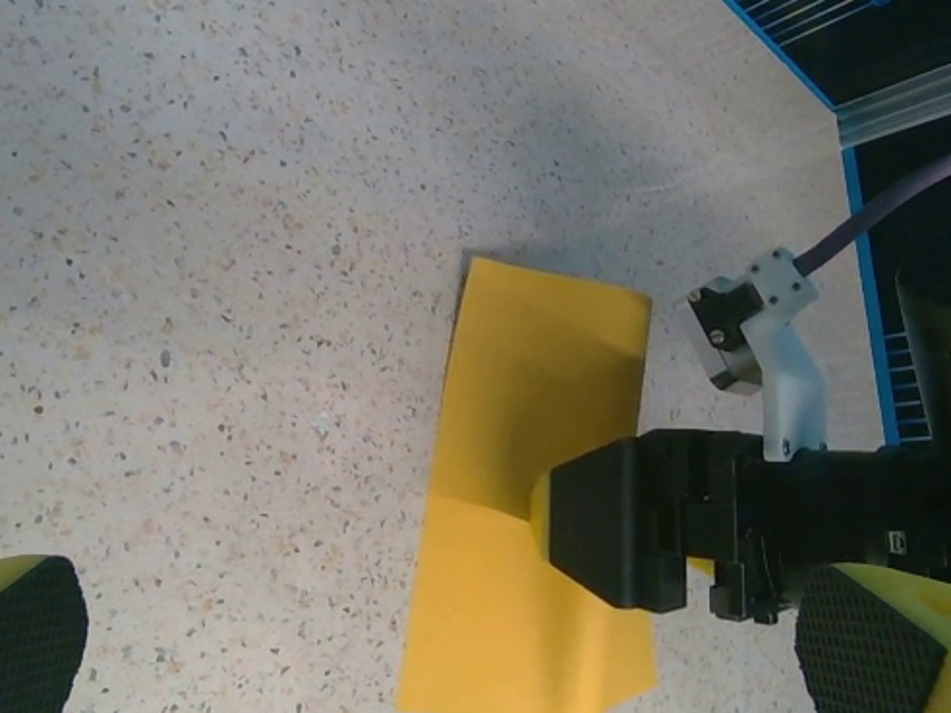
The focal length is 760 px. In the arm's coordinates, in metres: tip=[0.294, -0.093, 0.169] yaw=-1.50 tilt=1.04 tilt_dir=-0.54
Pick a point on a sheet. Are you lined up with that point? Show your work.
Sheet: pixel (526, 455)
Spot straight below the gripper: (30, 573)
Error right in the image ≈ 0.201 m
Error up in the image ≈ 0.052 m
Image right, in the arm's axes = (cos(yaw), sin(yaw)) = (cos(-1.50), sin(-1.50)) = (0.071, -0.997)
Image up, in the arm's axes = (-sin(yaw), cos(yaw)) = (0.997, 0.071)
Move = error right × image right + error up × image up = 0.201 × (0.071, -0.997) + 0.052 × (0.997, 0.071) = (0.066, -0.197) m
New position = tip + move = (0.294, -0.093) + (0.066, -0.197) = (0.360, -0.290) m
Length of the move = √(0.066² + (-0.197)²) = 0.208 m
Lined up (within 0.02 m)? 0.208 ≥ 0.02, so no
